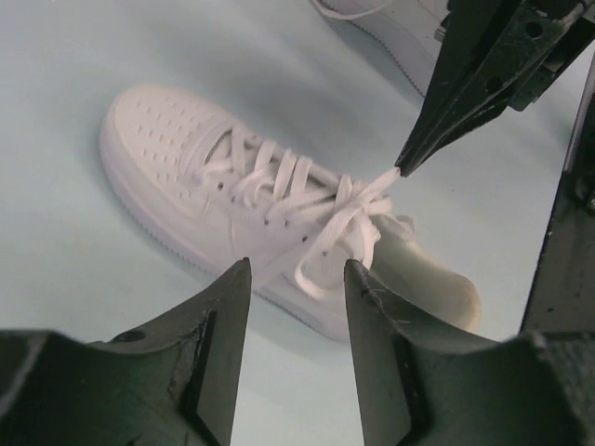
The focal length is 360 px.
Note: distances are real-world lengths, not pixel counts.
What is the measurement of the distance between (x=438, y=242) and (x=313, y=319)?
0.553ft

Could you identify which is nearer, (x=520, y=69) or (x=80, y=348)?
(x=80, y=348)

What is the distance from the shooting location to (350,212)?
0.663ft

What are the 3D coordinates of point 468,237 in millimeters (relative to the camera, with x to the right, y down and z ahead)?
(177, 12, 383)

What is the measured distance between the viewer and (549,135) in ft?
1.547

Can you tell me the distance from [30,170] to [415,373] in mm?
292

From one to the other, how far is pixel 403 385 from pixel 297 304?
18.5 cm

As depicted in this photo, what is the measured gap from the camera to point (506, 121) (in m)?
0.447

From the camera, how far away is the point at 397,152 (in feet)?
1.226

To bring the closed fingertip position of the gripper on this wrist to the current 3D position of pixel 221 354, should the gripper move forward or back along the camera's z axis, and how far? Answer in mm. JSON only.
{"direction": "back", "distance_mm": 53}

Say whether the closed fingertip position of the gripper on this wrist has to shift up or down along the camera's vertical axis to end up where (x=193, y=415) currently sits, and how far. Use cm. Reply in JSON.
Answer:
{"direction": "down", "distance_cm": 2.1}

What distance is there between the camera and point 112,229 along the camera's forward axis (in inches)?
10.39

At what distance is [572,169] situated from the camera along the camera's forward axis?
1.534 ft

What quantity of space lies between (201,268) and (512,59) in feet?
0.765

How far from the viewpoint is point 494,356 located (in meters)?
0.042

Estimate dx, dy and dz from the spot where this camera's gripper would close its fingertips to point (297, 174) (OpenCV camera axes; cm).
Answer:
(0.0, -4.9, 7.1)

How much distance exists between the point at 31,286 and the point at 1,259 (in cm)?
2.5

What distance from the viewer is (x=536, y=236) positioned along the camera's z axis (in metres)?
0.422

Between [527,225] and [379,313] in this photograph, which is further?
[527,225]

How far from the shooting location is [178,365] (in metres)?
0.064

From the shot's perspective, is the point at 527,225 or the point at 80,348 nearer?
the point at 80,348

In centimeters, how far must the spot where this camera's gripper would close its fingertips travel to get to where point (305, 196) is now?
7.7

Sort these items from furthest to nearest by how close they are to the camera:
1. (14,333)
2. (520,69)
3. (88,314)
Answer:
1. (88,314)
2. (520,69)
3. (14,333)

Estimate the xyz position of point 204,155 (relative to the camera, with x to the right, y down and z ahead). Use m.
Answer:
(-0.061, -0.045, 0.231)

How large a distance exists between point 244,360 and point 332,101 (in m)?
0.252

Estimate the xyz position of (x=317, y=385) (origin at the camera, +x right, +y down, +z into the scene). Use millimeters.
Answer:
(14, 129, 293)

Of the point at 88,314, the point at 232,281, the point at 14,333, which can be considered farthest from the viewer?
the point at 88,314
